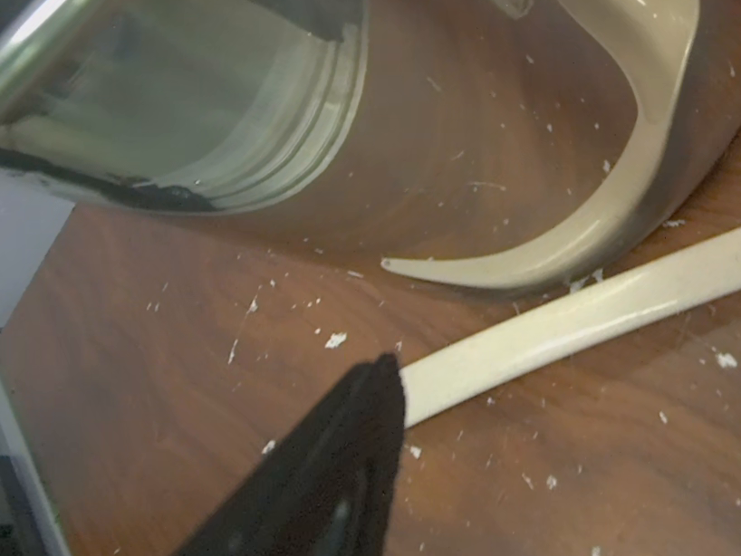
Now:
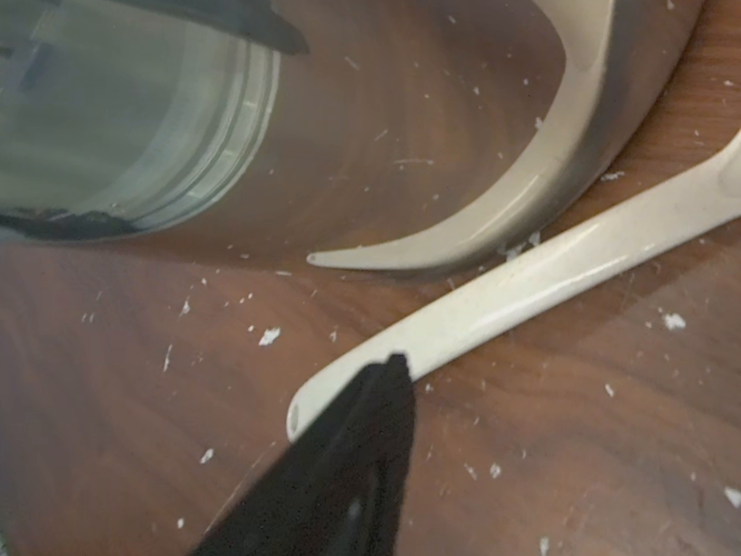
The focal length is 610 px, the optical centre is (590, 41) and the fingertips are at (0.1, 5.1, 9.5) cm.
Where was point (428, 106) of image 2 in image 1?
[503, 135]
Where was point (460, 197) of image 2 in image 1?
[530, 226]
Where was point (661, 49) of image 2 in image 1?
[726, 114]
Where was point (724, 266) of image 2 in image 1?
out of view
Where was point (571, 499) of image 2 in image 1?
[623, 514]
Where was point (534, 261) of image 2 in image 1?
[598, 293]
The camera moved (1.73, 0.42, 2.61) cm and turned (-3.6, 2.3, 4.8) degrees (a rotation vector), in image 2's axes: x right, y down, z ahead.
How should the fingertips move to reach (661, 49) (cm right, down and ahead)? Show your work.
Same point in image 1: (726, 114)
Lens distortion: small
With the camera's turn undone = (726, 114) rotated by (3.6, -2.3, -4.8) degrees = (704, 65)
Parallax in x = 704 − 661 = 43 px
Pixels from centre = 704 − 590 = 114 px
Depth = (focal length × move right − pixels from centre × move ahead) / parallax = (610 × 1.73 − 114 × 2.61) / 43 = (1055.3 − 297.54) / 43 = 757.76 / 43 = 17.6 cm
Right of the camera = (x − centre x) × depth / focal length = (661 − 590) × 17.6 / 610 = 2.0 cm
Down from the camera = (y − centre y) × depth / focal length = (49 − 41) × 17.6 / 610 = 0.2 cm
From the fingertips = (right, down, depth) − fingertips = (2.0, 0.2, 17.6) − (0.1, 5.1, 9.5) = (1.9, -4.9, 8.1) cm
Between the fingers? no
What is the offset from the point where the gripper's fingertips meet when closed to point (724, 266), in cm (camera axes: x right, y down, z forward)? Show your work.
Same point in image 1: out of view, so can't triangulate
Depth by eye ≈ 15.8 cm
Right of the camera ≈ 3.5 cm
Down from the camera ≈ 5.4 cm
From the fingertips = (right, down, depth) − fingertips = (3.5, 5.4, 15.8) − (0.1, 5.1, 9.5) = (3.4, 0.3, 6.3) cm
Between the fingers? no
